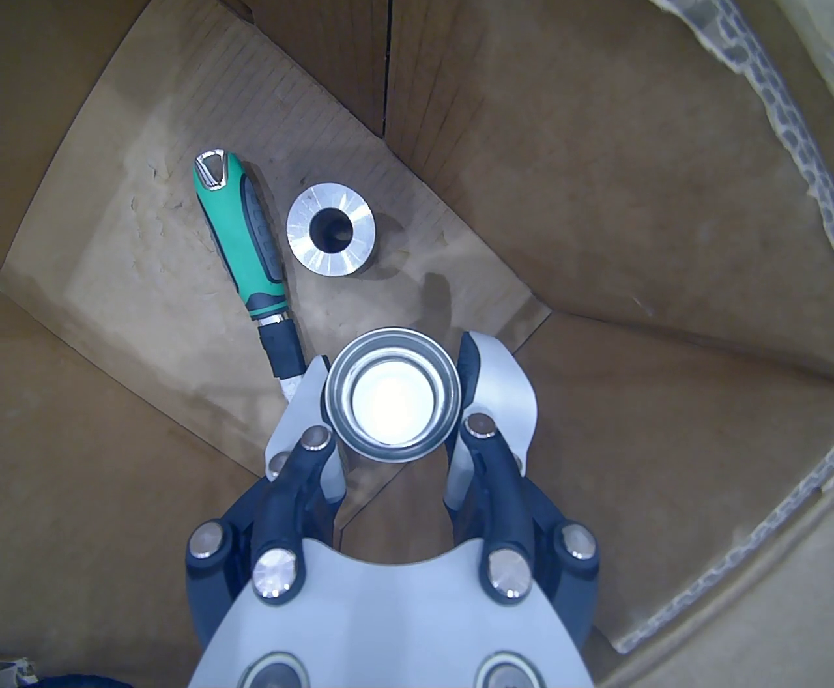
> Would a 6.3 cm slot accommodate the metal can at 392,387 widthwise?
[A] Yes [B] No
[A]
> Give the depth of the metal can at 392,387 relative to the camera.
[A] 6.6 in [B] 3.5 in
[B]
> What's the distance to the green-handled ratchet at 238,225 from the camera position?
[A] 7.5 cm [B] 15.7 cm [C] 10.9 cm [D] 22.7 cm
[B]
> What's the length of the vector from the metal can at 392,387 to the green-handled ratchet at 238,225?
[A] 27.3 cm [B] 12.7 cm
[B]
